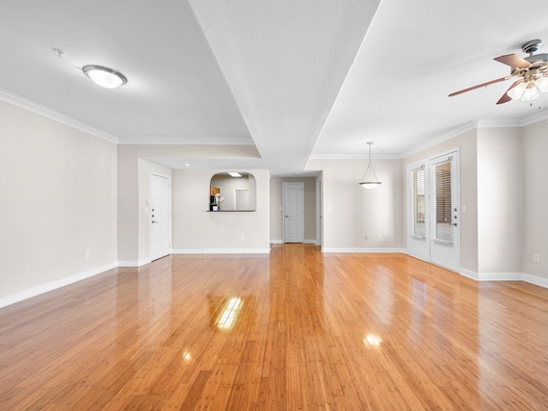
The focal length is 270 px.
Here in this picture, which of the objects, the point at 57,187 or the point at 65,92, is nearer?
the point at 65,92

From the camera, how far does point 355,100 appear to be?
3.49 meters

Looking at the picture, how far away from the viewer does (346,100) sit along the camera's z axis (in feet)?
11.5

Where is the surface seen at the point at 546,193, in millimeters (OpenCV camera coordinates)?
(4067, -173, 3825)

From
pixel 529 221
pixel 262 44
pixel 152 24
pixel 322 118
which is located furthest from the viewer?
pixel 529 221

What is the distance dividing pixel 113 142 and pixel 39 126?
1.64 metres

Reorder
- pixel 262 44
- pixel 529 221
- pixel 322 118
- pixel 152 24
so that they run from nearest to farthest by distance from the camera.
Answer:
pixel 262 44, pixel 152 24, pixel 322 118, pixel 529 221

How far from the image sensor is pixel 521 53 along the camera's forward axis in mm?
2369

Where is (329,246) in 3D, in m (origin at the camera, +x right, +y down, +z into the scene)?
(1.51, 1.11, 7.16)

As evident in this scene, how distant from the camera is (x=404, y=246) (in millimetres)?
6965

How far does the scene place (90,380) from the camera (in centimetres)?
193

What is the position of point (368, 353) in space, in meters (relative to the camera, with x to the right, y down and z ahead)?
(0.77, 1.20, 2.15)

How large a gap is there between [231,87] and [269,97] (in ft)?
1.29

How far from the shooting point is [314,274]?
4848mm

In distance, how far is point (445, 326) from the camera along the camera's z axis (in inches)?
102

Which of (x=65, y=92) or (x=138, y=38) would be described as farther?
(x=65, y=92)

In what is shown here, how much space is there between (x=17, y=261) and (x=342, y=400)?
4199 millimetres

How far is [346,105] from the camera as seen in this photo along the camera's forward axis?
3666 mm

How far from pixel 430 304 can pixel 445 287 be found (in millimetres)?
967

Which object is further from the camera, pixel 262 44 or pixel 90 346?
pixel 90 346

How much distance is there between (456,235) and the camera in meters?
4.78

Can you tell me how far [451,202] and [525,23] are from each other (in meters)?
3.56

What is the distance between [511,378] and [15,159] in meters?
5.55
